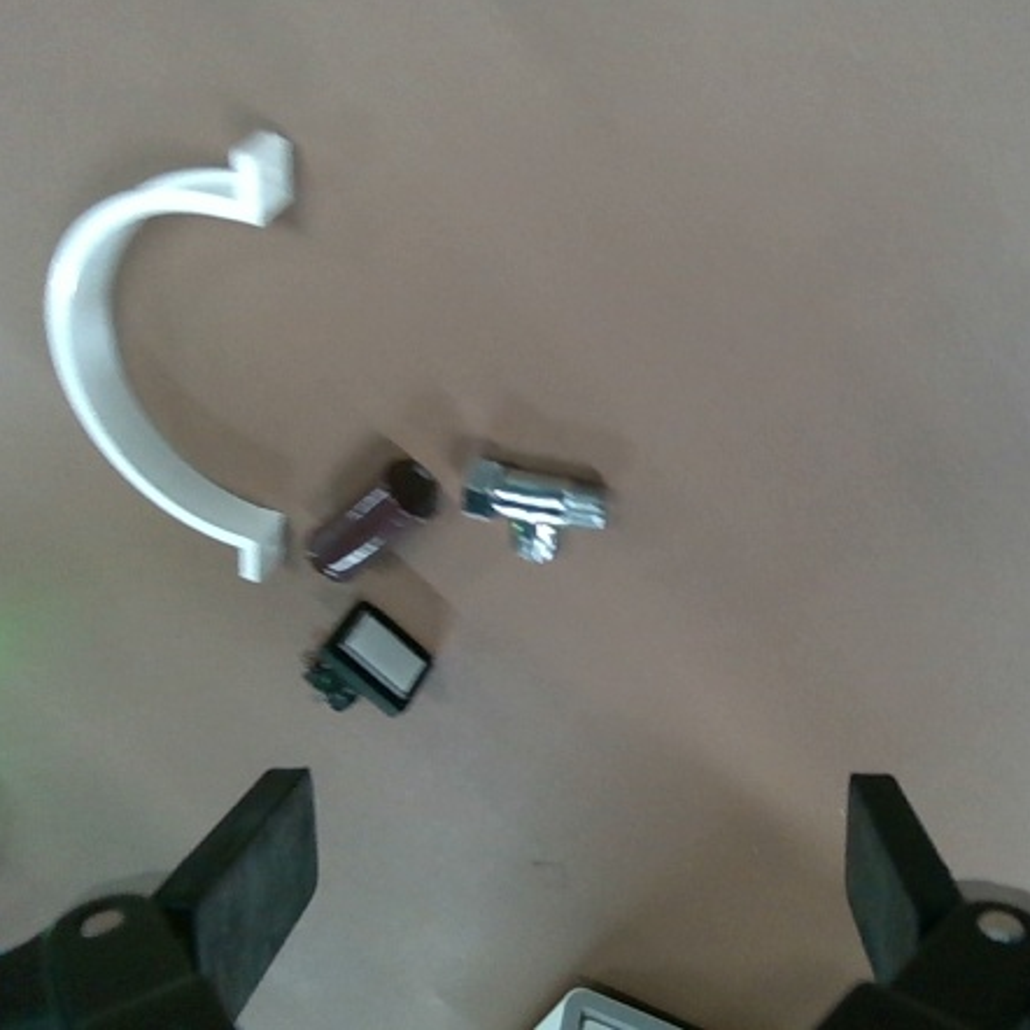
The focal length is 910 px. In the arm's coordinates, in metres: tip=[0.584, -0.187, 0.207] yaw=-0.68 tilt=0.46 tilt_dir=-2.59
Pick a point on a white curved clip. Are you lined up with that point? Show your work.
White curved clip: pixel (85, 341)
Where the gripper would land: (696, 368)
Offset right in the image ≈ -0.255 m
Offset up in the image ≈ 0.005 m
Image right, in the arm's axes = (cos(yaw), sin(yaw)) = (cos(-0.68), sin(-0.68)) = (0.778, -0.629)
Image up, in the arm's axes = (-sin(yaw), cos(yaw)) = (0.629, 0.778)
Move = offset right × image right + offset up × image up = -0.255 × (0.778, -0.629) + 0.005 × (0.629, 0.778) = (-0.195, 0.164) m
Goal = tip + move = (0.584, -0.187) + (-0.195, 0.164) = (0.389, -0.023) m
Distance to move = √((-0.195)² + 0.164²) = 0.255 m
Lined up (within 0.02 m)? 0.255 ≥ 0.02, so no
